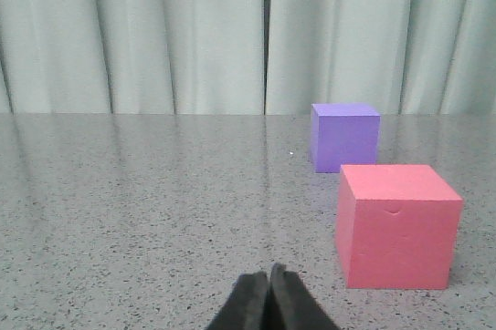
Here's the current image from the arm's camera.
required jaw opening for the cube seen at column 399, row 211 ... 8 centimeters.
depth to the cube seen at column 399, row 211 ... 25 centimeters.
